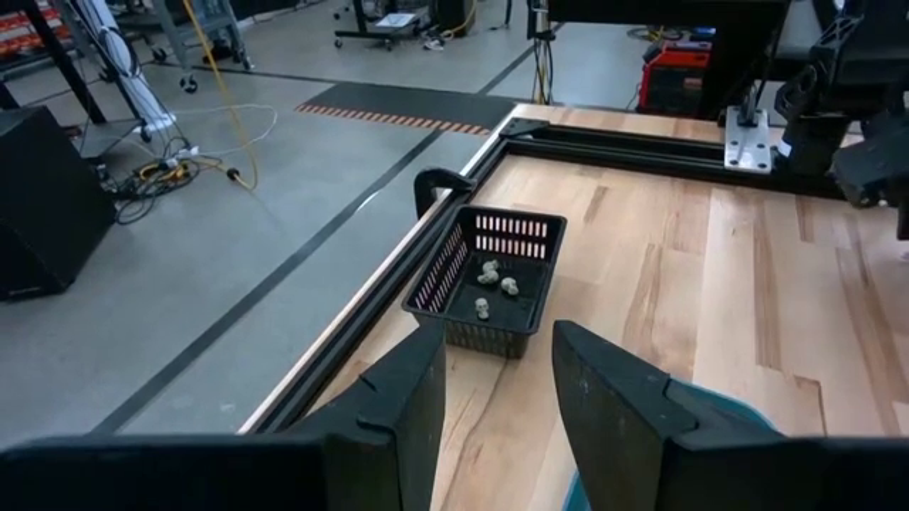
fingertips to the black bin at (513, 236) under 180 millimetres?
No
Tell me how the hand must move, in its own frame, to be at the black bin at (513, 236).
44 millimetres to the right, 83 millimetres down and 354 millimetres forward
